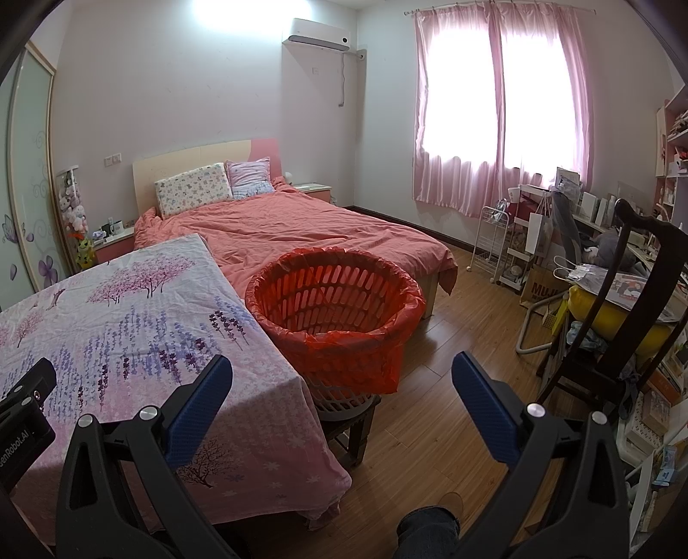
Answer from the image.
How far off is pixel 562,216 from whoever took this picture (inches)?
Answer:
32.6 inches.
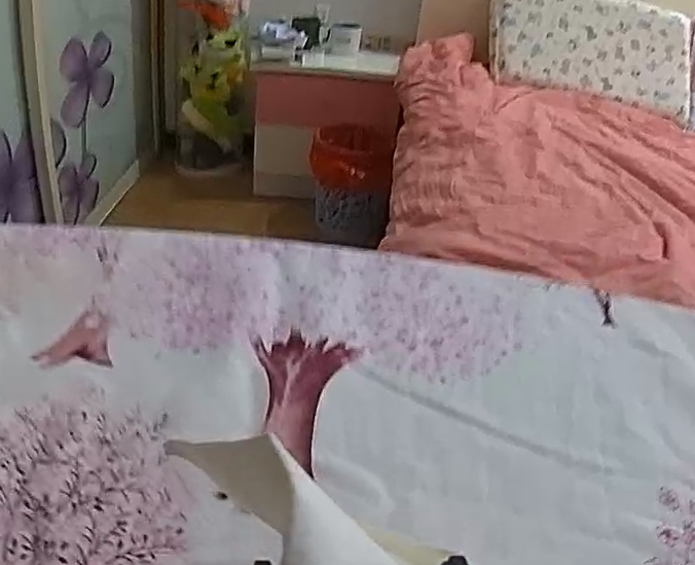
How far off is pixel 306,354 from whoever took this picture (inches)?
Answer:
10.6 inches.
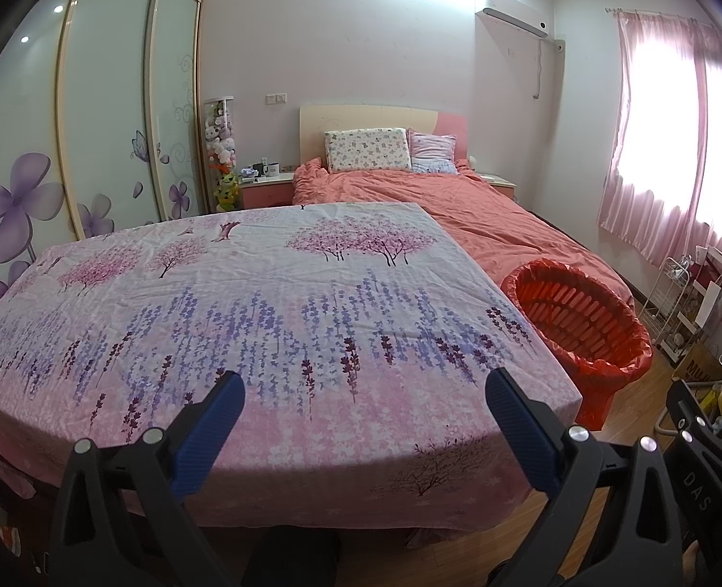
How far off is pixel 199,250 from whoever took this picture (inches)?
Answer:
18.1 inches.
